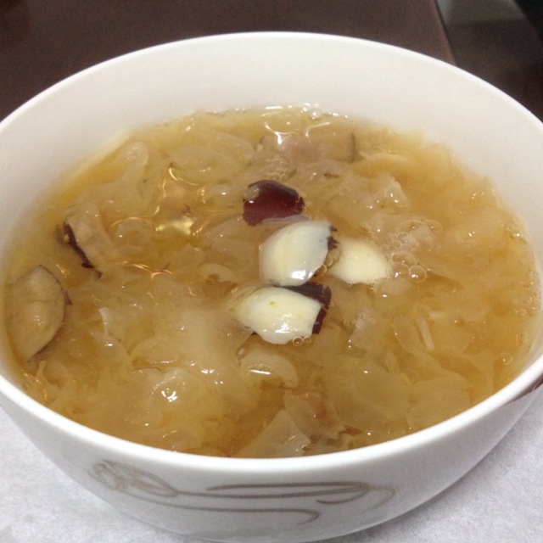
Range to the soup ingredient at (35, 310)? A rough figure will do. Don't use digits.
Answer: two hundred twenty-one millimetres
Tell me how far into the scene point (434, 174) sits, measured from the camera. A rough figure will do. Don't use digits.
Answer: two hundred fifty-eight millimetres
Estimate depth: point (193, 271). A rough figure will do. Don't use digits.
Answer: two hundred thirty-three millimetres
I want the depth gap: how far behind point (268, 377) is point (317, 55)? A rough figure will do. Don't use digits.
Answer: fifty-five millimetres
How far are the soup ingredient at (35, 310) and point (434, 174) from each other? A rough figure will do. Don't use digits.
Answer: one hundred seven millimetres
